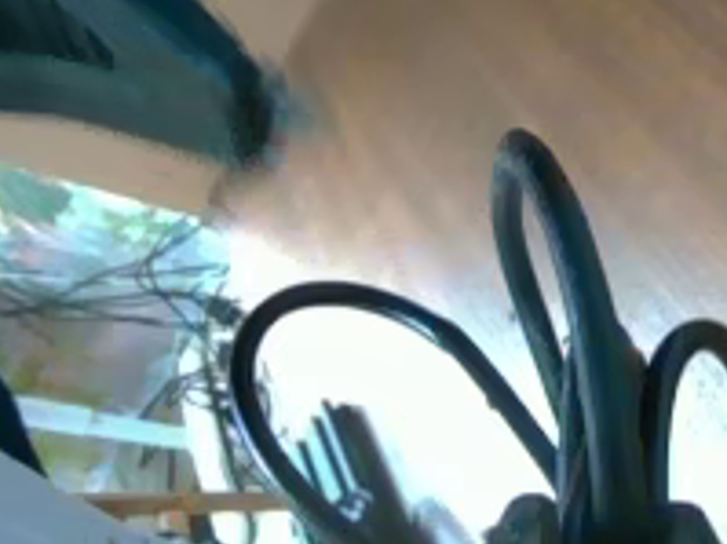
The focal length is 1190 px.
Which is nearer to the camera, would you say: the point at <173, 89> or the point at <699, 1>?
point at <173, 89>
Can you tell how far the point at <688, 297> is from the camera? Give it in inches. Just the number.
21.9
In this picture, how far from the camera is the point at <410, 129>? Give it in inches. Just the number.
32.7
Work out how far the point at <670, 158> is from the camera's viewpoint. Give it in inches. Just the number.
23.4
What's the range from the camera to the point at <136, 377>? Give it in inches. Just the number.
113.6
